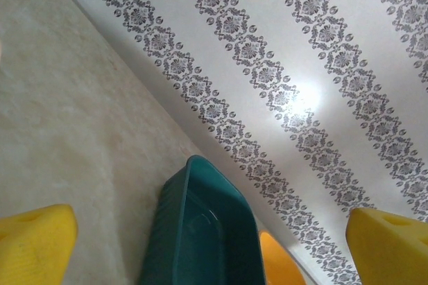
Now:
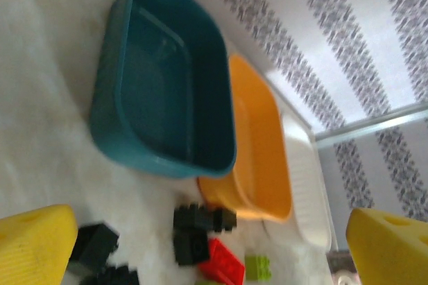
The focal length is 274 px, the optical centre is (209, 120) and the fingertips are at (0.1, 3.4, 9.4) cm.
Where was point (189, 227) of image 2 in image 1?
out of view
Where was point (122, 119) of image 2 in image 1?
out of view
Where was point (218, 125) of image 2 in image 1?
out of view
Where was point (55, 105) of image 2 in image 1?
[111, 275]
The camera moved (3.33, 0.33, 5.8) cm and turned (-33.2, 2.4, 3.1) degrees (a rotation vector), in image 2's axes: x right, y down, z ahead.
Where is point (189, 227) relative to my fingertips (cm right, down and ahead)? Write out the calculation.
In image 1: out of view, so can't triangulate
Depth by eye ~ 28.7 cm
Right of the camera = (x - centre x) * depth / focal length = (189 - 209) * 28.7 / 274 = -2.1 cm
Down from the camera = (y - centre y) * depth / focal length = (227 - 120) * 28.7 / 274 = 11.2 cm
Offset = (right, down, depth) - fingertips = (-2.1, 11.2, 28.7) - (0.1, 3.4, 9.4) = (-2.2, 7.8, 19.3) cm
Between the fingers? no
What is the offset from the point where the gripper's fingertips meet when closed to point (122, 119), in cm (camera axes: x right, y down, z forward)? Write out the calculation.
In image 1: out of view, so can't triangulate
Depth by eye ~ 20.5 cm
Right of the camera = (x - centre x) * depth / focal length = (122 - 209) * 20.5 / 274 = -6.5 cm
Down from the camera = (y - centre y) * depth / focal length = (119 - 120) * 20.5 / 274 = -0.1 cm
Offset = (right, down, depth) - fingertips = (-6.5, -0.1, 20.5) - (0.1, 3.4, 9.4) = (-6.6, -3.5, 11.1) cm
Between the fingers? no
